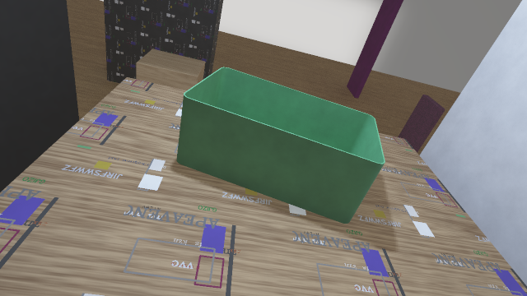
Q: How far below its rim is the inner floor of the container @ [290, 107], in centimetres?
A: 13
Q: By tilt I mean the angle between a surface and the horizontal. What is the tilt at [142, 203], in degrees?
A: 0
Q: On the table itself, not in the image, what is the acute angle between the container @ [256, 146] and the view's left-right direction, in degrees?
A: 14
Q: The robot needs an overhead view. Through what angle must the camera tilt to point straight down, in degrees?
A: 58
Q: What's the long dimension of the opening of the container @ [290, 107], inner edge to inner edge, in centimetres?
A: 32
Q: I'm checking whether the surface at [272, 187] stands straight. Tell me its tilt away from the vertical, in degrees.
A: 0
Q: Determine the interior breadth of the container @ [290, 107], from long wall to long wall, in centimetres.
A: 18
